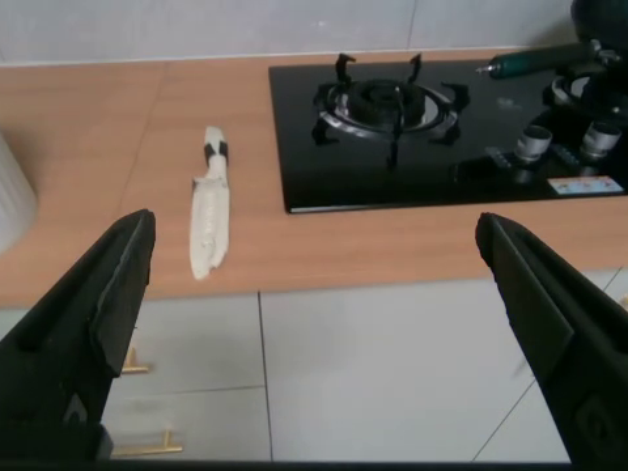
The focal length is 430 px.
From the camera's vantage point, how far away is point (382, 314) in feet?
1.605

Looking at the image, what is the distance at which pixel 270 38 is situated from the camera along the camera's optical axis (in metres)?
0.815

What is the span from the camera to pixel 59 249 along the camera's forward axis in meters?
0.415

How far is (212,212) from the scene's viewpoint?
441 mm

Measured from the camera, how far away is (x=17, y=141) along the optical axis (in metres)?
0.533

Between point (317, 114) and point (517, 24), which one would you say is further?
point (517, 24)

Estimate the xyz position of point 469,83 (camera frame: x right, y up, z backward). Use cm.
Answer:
(24.6, 24.3, -69.1)

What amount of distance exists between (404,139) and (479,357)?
0.308 meters

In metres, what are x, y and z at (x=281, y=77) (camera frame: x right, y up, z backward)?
(-0.052, 0.252, -0.674)

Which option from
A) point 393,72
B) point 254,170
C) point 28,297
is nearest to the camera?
point 28,297

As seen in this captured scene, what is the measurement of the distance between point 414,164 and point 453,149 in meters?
0.065

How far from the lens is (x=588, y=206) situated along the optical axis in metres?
0.511

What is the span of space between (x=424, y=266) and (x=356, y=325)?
4.45 inches

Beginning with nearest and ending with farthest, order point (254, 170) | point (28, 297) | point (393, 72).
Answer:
point (28, 297) → point (254, 170) → point (393, 72)

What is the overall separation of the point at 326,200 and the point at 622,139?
43.5 cm

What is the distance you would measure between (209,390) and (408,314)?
0.297 m

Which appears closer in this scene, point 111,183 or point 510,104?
point 111,183

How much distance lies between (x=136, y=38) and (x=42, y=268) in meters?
0.559

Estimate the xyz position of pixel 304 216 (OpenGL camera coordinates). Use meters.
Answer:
(-0.012, 0.021, -0.467)

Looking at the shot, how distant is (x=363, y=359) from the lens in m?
0.554

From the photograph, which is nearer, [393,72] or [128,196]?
[128,196]

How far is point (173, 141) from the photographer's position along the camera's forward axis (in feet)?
1.793

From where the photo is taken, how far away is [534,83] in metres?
0.704
